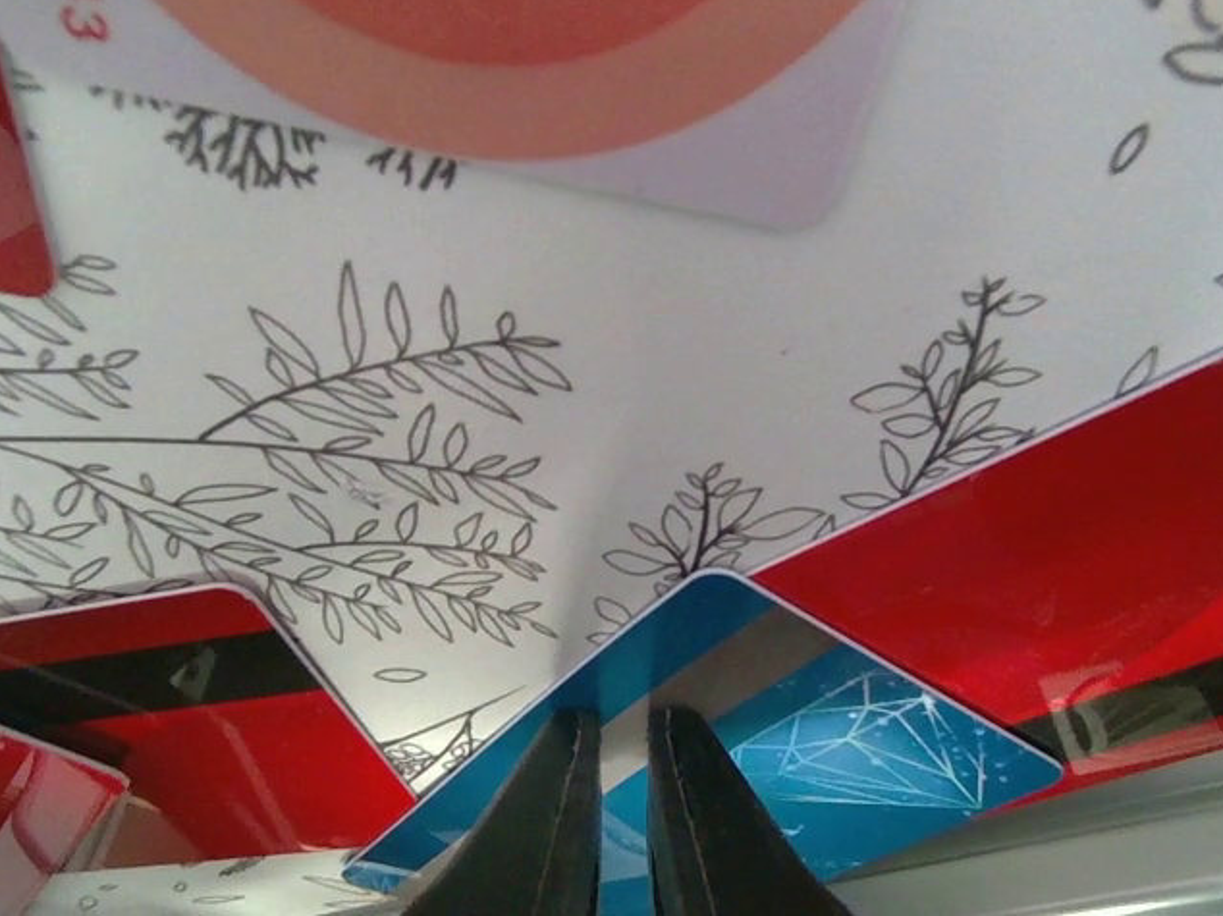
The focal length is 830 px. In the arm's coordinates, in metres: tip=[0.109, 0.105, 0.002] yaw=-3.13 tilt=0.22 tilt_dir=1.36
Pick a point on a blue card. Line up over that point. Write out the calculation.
Blue card: pixel (872, 762)
Spot straight below the gripper: (636, 743)
Gap right in the image ≈ 0.028 m
Gap up in the image ≈ -0.002 m
Image right, in the arm's axes = (cos(yaw), sin(yaw)) = (cos(-3.13), sin(-3.13)) = (-1.000, -0.012)
Image up, in the arm's axes = (-sin(yaw), cos(yaw)) = (0.012, -1.000)
Move = gap right × image right + gap up × image up = 0.028 × (-1.000, -0.012) + (-0.002) × (0.012, -1.000) = (-0.028, 0.002) m
Goal = tip + move = (0.109, 0.105) + (-0.028, 0.002) = (0.081, 0.107) m
Distance to move = √((-0.028)² + 0.002²) = 0.028 m
Lined up already (within 0.02 m)? 0.028 ≥ 0.02, so no
